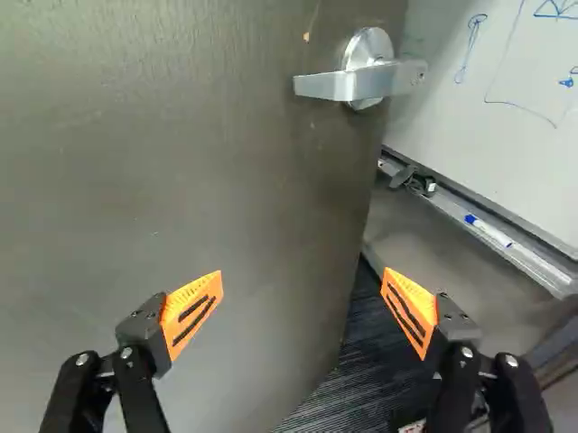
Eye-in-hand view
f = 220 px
Compared with the silver lever handle at (348, 84), the whiteboard at (507, 99) is farther from the lens by two hundred ninety-seven millimetres.
The z-distance from the camera to the spot at (455, 209) is six hundred fifteen millimetres.
From the viewpoint of this photo, the spot at (331, 268) is four hundred thirty-five millimetres away.
Of the spot at (387, 149) and the spot at (167, 310), the camera is farther from the spot at (387, 149).
Measured from the camera, the spot at (363, 262) is one thousand three hundred forty-six millimetres away.
In this image, the depth of the spot at (427, 219) is roughly eight hundred ninety-five millimetres.
From the spot at (331, 268) to the whiteboard at (507, 99) it is five hundred fifty-one millimetres.
